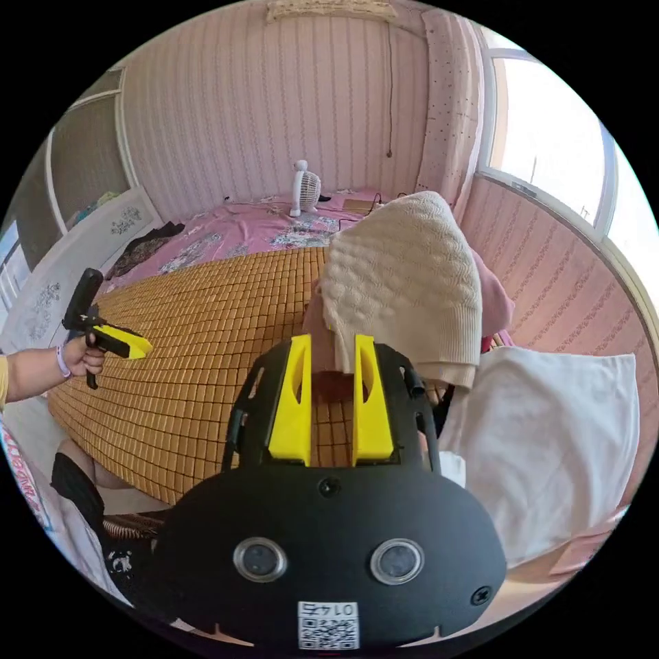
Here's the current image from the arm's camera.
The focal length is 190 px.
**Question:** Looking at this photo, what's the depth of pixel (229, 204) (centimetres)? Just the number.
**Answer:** 120.0

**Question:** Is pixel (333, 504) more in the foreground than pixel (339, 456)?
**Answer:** yes

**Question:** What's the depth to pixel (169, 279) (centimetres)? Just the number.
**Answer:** 59.3

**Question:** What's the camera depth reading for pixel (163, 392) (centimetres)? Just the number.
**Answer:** 31.3

